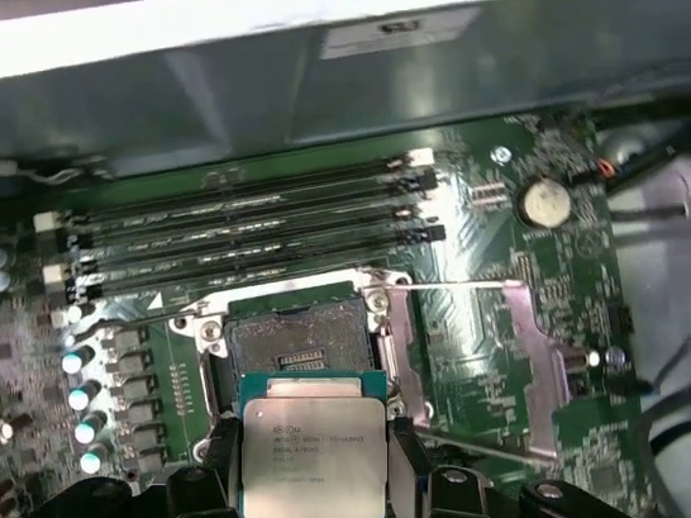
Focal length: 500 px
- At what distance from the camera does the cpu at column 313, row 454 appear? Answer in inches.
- 5.9 in.
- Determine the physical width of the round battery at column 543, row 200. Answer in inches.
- 0.9 in.
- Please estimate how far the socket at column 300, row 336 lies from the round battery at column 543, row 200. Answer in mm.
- 117 mm.
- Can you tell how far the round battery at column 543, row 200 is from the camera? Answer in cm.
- 21.0 cm.
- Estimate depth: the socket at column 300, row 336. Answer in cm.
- 21.0 cm.
